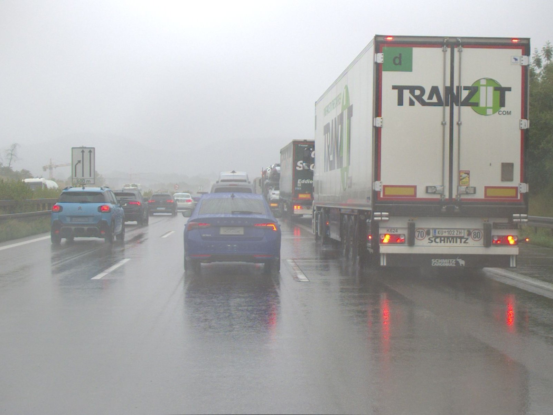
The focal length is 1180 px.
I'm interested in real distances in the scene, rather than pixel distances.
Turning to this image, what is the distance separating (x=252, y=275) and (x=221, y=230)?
950mm

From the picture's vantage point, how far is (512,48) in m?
19.4

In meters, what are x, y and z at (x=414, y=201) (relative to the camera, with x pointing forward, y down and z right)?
(19.44, -0.10, 2.27)

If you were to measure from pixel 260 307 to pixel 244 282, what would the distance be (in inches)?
20.8

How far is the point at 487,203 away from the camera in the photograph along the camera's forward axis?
63.9ft

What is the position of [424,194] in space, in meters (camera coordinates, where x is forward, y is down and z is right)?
(19.38, -0.21, 2.41)

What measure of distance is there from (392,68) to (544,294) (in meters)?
4.41

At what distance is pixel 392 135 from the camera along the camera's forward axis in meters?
19.4

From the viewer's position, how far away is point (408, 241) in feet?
63.8

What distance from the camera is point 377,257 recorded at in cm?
1932

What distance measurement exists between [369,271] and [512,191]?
2.67m

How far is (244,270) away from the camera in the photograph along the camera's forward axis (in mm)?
20373

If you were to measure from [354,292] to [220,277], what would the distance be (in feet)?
8.01

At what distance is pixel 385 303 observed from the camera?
1943 cm

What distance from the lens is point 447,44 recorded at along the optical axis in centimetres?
1943

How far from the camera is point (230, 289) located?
20413 mm

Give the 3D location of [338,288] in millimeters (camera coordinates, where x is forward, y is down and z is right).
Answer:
(19517, 1318, 1017)

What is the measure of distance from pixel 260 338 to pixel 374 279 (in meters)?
2.30
